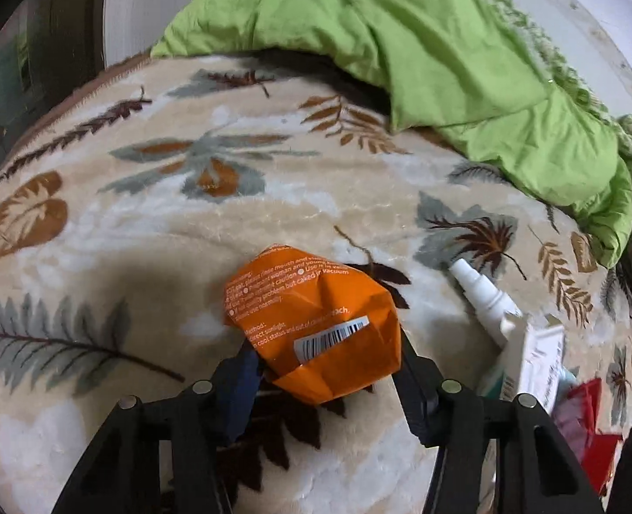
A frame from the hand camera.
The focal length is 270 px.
> Has the bed at pixel x=162, y=236 got more than 7 cm of space between it and the camera? True or false?
true
> So how far away from us is the crumpled orange packet at pixel x=315, y=323 in this picture (cm)?
around 8.7 cm
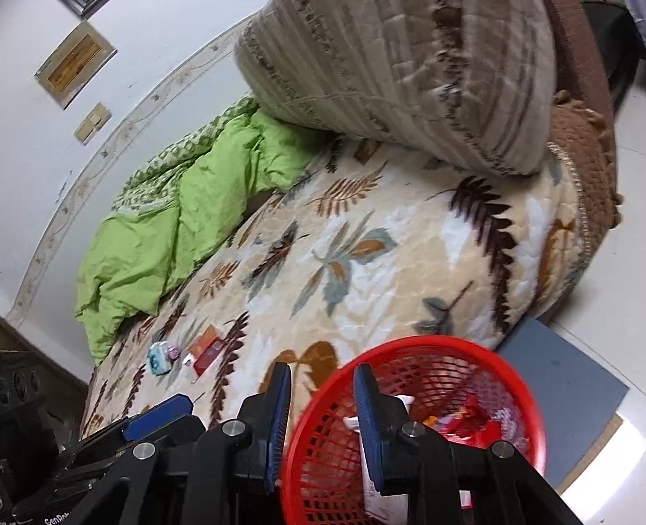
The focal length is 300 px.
> Has the small teal packet at pixel x=159, y=358 got more than 80 cm of space between it and the camera? True or false?
false
> So how far away from us is the grey mat at pixel x=565, y=380 in this picture (cm)?
around 25.3 cm
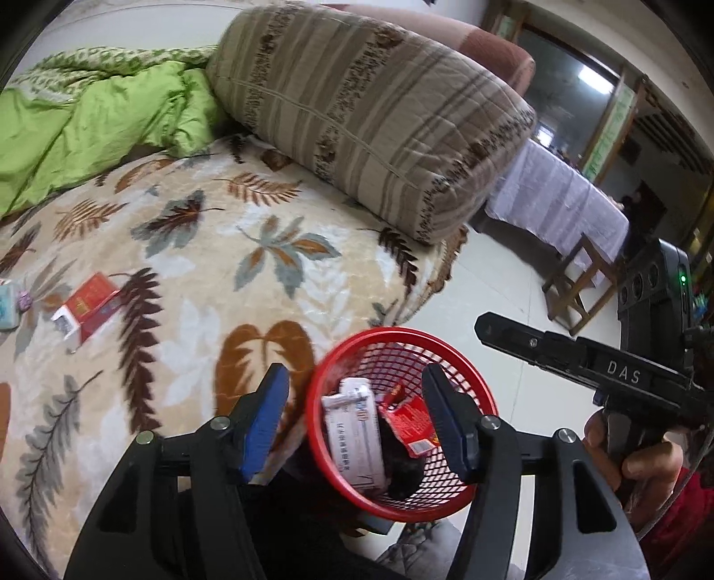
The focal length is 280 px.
> Has the covered table at pixel x=562, y=201 got more than 330 cm of space between it and the camera? True or false?
false
> So how far away from us is the large striped pillow at pixel x=366, y=107 in this picture (cm)?
around 38.6 cm
